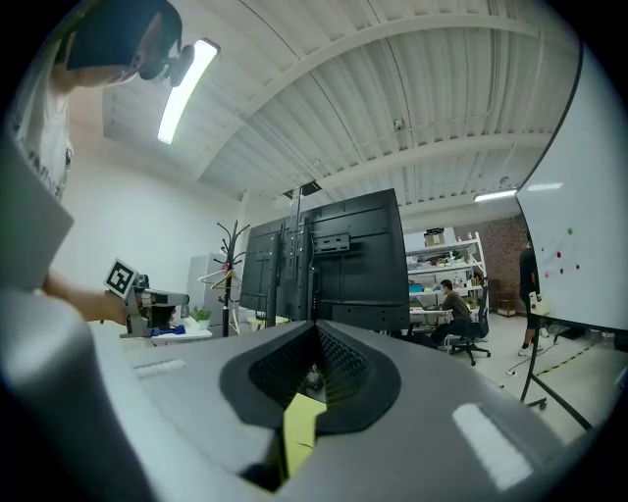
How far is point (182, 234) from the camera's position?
5.879 feet

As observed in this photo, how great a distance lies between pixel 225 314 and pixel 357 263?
1.118 m

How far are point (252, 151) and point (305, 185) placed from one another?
158.0cm

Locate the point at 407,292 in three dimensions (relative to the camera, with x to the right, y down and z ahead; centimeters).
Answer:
(39.3, 18.7, 55.8)

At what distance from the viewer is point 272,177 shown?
2396mm

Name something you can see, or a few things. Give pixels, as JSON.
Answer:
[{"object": "yellow strip", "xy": [299, 426]}]

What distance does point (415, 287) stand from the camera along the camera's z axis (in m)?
2.434

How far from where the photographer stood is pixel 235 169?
6.915 ft

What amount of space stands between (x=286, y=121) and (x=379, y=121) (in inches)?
42.11

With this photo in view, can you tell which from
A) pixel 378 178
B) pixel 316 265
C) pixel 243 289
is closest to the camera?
pixel 316 265

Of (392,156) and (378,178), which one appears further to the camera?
(378,178)

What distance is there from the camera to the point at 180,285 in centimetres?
164.7

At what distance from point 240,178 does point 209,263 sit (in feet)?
5.455

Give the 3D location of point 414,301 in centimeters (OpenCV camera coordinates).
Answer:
(187.6, 99.6, 241.0)

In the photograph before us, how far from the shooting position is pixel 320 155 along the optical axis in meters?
1.902

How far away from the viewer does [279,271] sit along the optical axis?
0.889 m

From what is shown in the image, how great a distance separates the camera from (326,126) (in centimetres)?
145.6

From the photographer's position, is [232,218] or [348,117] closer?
[348,117]
